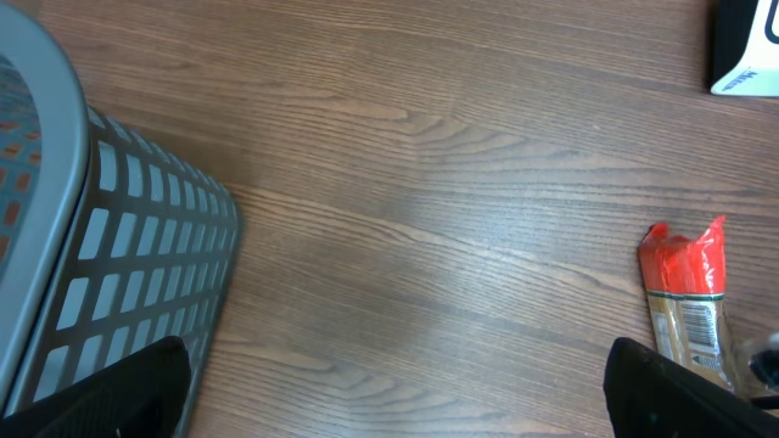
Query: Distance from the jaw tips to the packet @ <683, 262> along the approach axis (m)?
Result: Approx. 0.239 m.
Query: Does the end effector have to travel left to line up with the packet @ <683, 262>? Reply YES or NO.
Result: NO.
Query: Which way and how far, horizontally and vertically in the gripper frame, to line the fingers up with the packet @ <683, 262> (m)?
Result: The in-plane displacement from the gripper axis to the packet @ <683, 262> amounts to 0.271 m to the right and 0.123 m down.
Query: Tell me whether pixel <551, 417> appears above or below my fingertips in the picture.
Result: In the picture, pixel <551, 417> is below the fingertips.
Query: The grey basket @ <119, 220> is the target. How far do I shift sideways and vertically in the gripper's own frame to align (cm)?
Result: Shift 15.0 cm to the left and 2.3 cm down.
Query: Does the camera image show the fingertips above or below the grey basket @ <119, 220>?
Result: In the camera image, the fingertips are below the grey basket @ <119, 220>.
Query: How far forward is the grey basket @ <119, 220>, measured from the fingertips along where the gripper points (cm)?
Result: Something like 12.3 cm.
